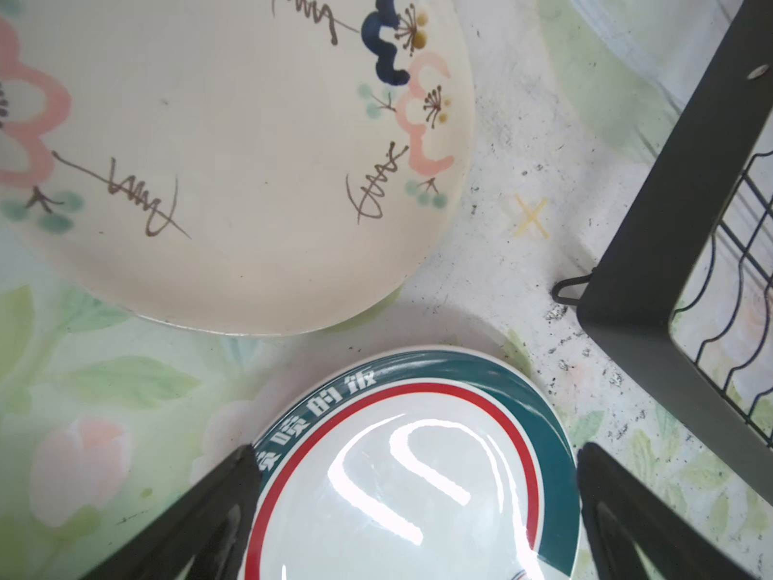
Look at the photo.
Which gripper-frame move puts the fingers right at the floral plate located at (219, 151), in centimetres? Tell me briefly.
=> Roughly 9.0 cm left, 7.0 cm up and 9.8 cm forward.
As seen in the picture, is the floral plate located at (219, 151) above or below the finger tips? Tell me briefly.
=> The floral plate located at (219, 151) appears above the finger tips in the picture.
